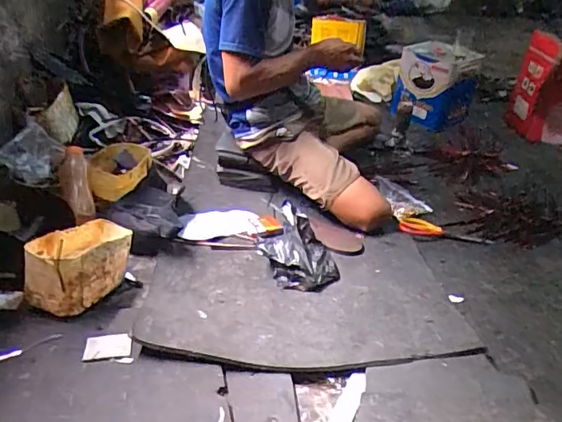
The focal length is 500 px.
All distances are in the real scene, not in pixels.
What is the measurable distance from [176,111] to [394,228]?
0.824m

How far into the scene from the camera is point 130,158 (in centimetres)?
131.0

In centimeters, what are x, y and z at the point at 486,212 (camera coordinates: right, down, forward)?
(57.4, 0.3, 137.8)

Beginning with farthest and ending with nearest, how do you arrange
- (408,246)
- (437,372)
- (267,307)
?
(408,246) > (267,307) > (437,372)

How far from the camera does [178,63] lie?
1.774 meters

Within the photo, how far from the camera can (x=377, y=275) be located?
3.530 feet

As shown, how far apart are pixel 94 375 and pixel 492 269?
847 millimetres

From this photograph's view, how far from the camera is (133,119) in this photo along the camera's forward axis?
153.4 centimetres

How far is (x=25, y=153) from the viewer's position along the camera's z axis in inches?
47.18

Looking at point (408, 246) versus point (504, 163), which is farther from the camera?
point (504, 163)

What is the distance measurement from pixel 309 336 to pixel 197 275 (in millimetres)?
287

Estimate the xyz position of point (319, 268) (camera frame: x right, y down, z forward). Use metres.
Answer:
(0.082, 0.123, 1.054)

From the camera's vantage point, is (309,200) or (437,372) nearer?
(437,372)

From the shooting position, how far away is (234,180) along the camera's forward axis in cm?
141.1

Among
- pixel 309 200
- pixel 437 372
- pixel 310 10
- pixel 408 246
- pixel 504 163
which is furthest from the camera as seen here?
pixel 310 10

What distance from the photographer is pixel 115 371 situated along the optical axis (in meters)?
0.770

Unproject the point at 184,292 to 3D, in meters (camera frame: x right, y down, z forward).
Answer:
(-0.186, 0.159, 0.966)

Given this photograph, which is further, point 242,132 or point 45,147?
point 242,132

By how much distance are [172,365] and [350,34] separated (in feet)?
6.159

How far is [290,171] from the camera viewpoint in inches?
52.52

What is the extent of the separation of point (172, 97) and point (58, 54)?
37.9 cm

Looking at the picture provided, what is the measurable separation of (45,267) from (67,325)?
0.109 meters

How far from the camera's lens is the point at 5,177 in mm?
1166
